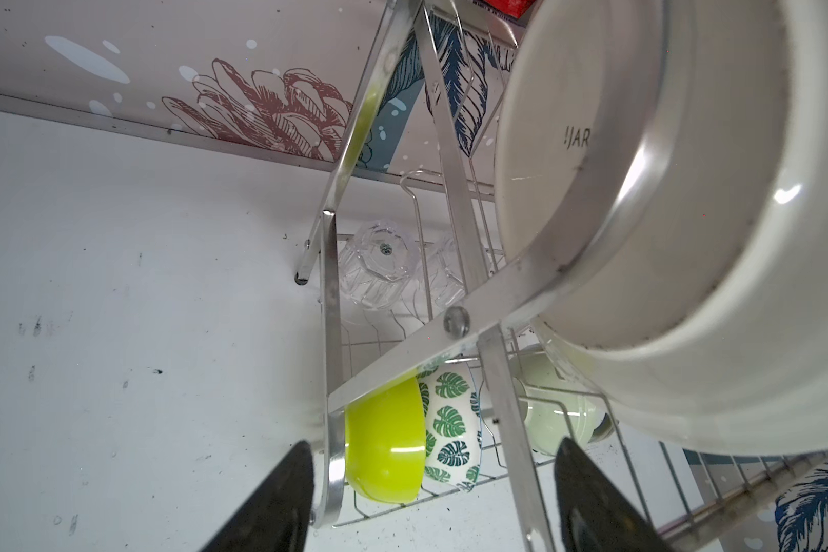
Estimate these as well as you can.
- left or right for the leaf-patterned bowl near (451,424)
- Right
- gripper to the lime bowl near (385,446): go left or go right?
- Left
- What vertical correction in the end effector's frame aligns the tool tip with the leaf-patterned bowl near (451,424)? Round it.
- Down 16 cm
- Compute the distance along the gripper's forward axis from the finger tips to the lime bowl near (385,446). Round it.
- 11 cm
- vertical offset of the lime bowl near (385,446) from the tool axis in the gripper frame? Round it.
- Down 15 cm
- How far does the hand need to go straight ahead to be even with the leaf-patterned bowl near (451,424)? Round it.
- 14 cm
